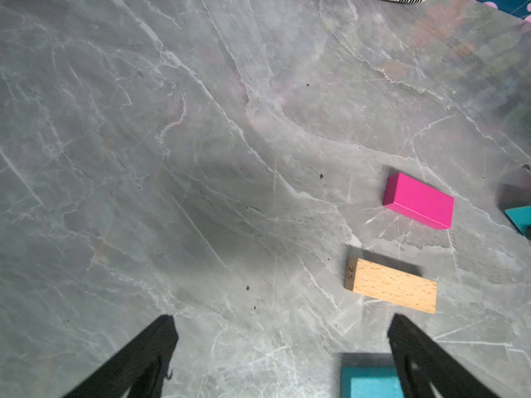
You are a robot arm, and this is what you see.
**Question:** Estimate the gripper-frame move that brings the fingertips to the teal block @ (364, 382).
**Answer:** 5.5 centimetres right, 9.7 centimetres down and 2.6 centimetres forward, gripper frame.

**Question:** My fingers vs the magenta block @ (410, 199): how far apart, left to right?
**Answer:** Maybe 10.7 centimetres right.

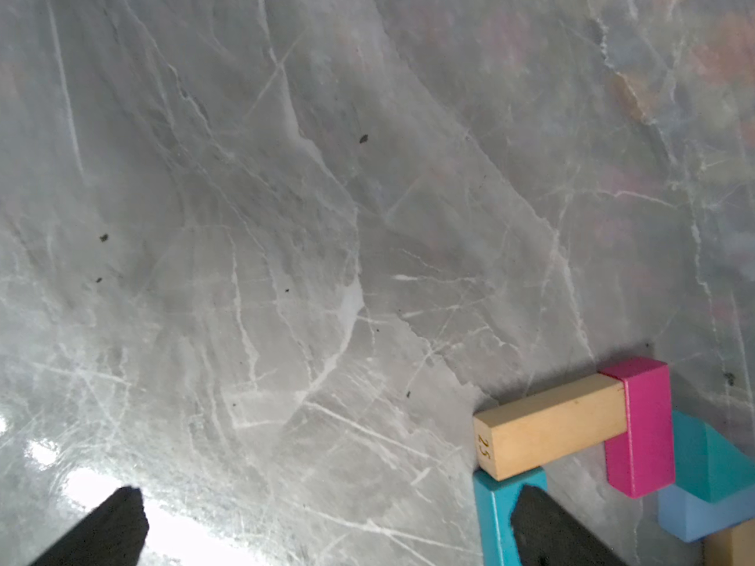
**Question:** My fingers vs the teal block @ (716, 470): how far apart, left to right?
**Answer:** Maybe 18.2 centimetres right.

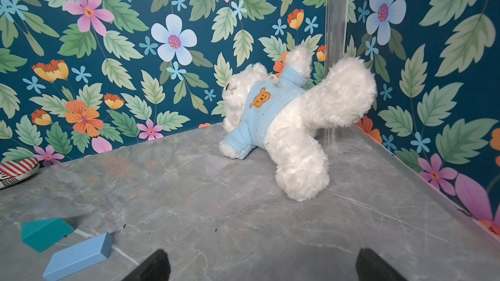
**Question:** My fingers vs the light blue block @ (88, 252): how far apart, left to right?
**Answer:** Maybe 20.4 centimetres left.

